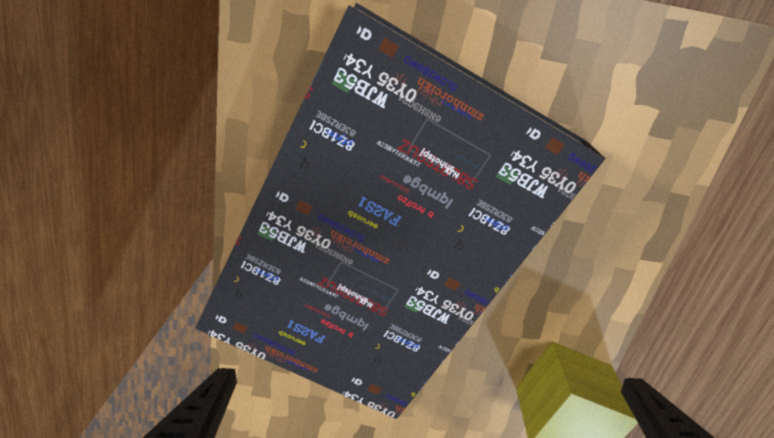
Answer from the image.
Query: Is the cube left or right of the robot hand?
Result: Right.
Query: How far does the book sit to either side of the jaws?
Result: 11 millimeters to the left.
Query: In the wrist view, how should the gripper be shifted to sit in line with the surface at (469, 138)?
Result: 23 millimeters to the right; 31 millimeters up.
Query: The surface at (704, 323) is on the left or the right of the end effector?
Result: Right.
Query: How far is the surface at (266, 264) laterally from where the fingertips are?
Result: 73 millimeters to the left.
